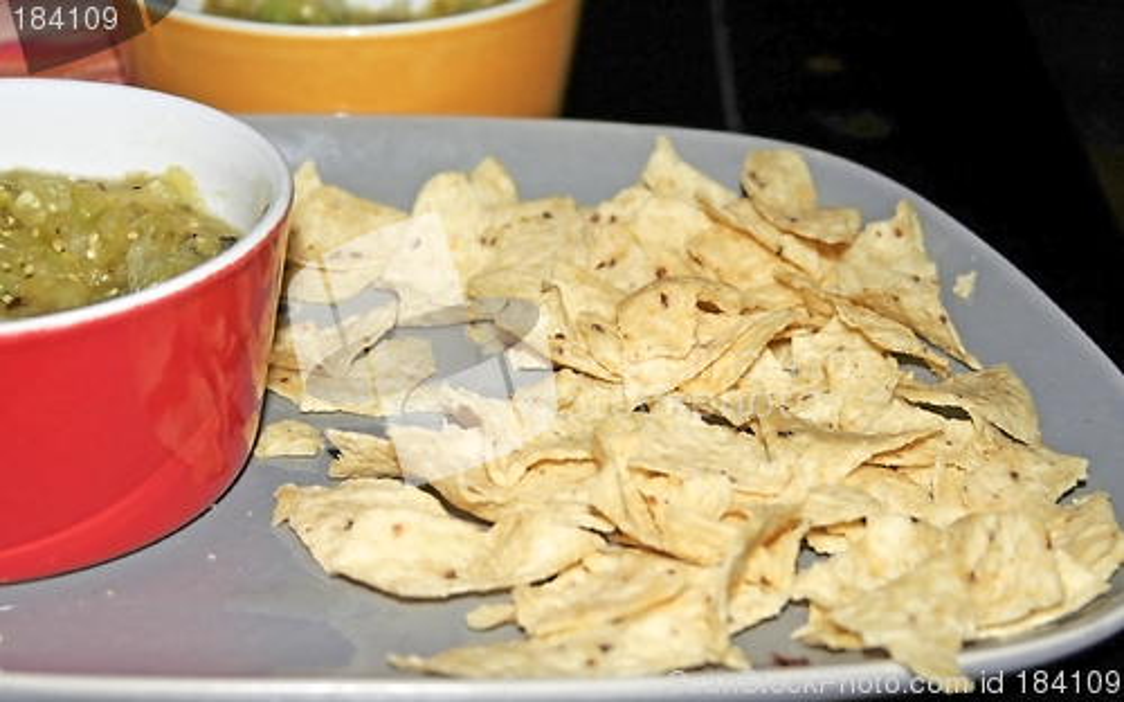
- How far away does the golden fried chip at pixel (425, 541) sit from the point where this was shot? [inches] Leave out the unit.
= 16.1
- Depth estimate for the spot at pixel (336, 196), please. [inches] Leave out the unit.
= 20.2
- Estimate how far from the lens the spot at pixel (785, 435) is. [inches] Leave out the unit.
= 17.1
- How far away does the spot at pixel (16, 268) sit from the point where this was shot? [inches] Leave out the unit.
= 16.0
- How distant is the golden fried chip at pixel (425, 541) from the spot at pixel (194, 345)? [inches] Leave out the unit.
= 2.4
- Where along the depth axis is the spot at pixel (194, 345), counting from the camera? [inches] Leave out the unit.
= 15.6
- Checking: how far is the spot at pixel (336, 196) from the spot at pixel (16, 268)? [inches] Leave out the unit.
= 4.8
